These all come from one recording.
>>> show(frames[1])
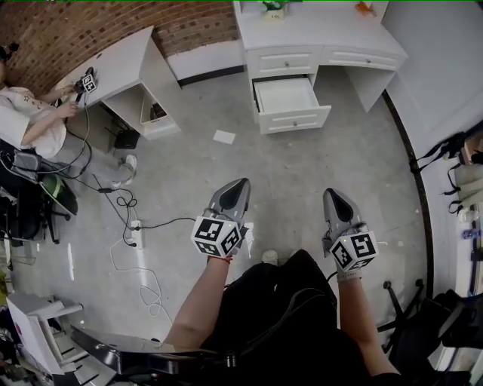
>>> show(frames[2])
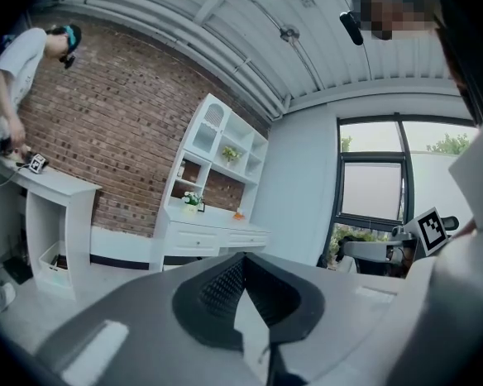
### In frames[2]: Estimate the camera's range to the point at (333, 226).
1.33 m.

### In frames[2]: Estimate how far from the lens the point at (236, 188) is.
1.81 m.

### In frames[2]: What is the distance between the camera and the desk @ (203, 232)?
0.78 m.

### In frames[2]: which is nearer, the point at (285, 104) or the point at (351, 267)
The point at (351, 267).

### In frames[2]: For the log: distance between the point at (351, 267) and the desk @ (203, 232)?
1.41 m.

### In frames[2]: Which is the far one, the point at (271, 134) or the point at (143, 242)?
The point at (271, 134).

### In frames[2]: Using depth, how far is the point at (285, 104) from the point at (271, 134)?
0.58 m.

